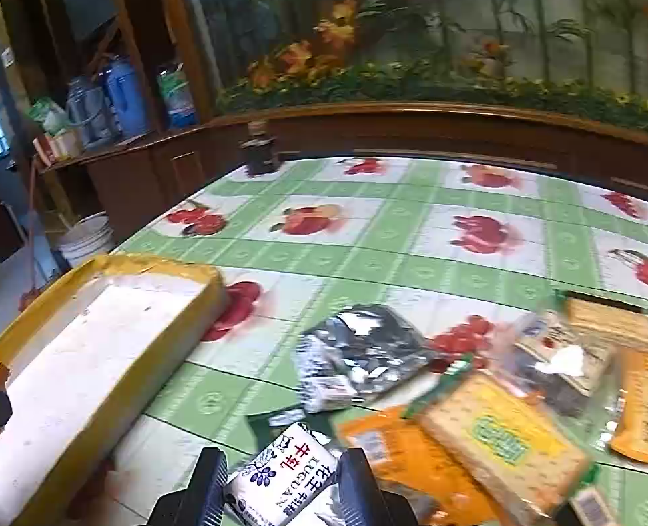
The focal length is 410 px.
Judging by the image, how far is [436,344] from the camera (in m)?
0.290

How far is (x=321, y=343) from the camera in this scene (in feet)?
0.921

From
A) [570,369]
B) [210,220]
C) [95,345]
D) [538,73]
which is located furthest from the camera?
[538,73]

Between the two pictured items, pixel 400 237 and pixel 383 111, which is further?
pixel 383 111

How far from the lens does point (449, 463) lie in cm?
19.8

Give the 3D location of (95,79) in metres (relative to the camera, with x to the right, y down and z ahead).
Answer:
(-0.977, -0.898, 1.527)

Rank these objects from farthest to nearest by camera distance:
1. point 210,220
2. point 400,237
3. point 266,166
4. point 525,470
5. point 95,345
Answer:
1. point 266,166
2. point 210,220
3. point 400,237
4. point 95,345
5. point 525,470

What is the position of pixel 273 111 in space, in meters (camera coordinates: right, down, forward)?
(-0.161, -0.543, 1.376)

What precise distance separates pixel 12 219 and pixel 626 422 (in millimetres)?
4135

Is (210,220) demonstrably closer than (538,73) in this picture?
Yes

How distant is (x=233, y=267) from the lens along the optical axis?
1.412 ft

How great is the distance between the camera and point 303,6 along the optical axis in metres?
1.200

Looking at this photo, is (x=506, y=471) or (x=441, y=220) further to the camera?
(x=441, y=220)

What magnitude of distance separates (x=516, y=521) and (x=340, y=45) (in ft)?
4.457

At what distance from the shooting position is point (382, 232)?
45.3 centimetres

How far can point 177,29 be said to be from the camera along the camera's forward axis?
4.305 ft

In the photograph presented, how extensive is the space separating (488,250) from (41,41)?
2390 mm

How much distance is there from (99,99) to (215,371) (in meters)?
1.700

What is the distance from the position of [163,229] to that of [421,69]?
103.9cm

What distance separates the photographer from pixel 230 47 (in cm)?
138.4

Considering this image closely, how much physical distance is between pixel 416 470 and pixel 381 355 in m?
0.082

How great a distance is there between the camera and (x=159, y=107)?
1520 mm

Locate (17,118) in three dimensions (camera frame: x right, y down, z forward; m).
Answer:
(-1.592, -0.907, 1.691)
